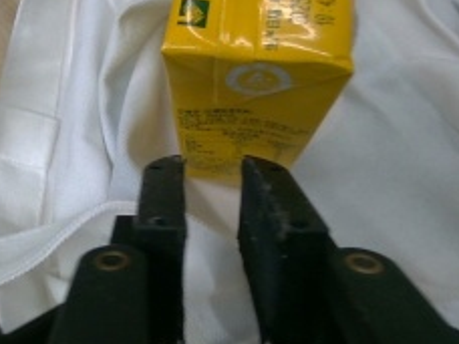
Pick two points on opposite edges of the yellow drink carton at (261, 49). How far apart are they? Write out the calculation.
Actual span ≈ 3.8 cm
Edge pixels: (164, 45), (351, 53)
Span in pixels = √((351 − 164)² + (53 − 45)²) = 187 px
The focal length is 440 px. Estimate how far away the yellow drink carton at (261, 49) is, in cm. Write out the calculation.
Distance from the camera = focal length × actual span ÷ span in pixels = 440 × 3.8 ÷ 187 = 8.9 cm
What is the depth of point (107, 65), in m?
0.172
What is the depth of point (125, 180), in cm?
15.3
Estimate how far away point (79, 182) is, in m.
0.169
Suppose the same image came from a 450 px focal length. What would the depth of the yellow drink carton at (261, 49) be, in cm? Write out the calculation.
Distance from the camera = focal length × actual span ÷ span in pixels = 450 × 3.8 ÷ 187 = 9.1 cm
